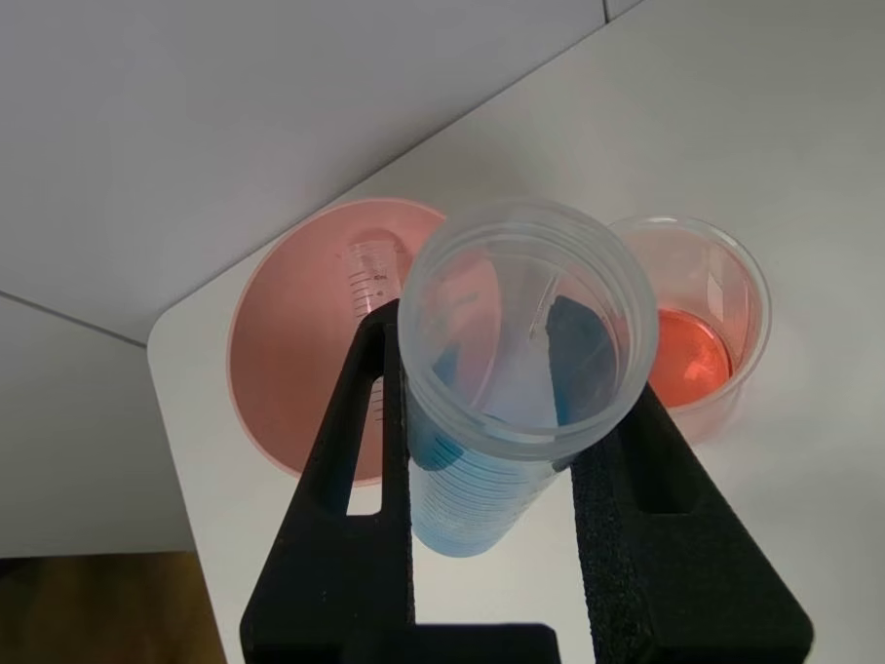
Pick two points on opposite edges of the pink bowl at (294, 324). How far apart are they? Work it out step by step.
Physical span ≈ 13.8 cm
Edges: (245, 429), (375, 199)
Span in the image = sqrt((375 - 245)^2 + (429 - 199)^2) = 264 px
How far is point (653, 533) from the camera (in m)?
0.07
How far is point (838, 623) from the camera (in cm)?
27.7
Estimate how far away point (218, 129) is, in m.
0.35
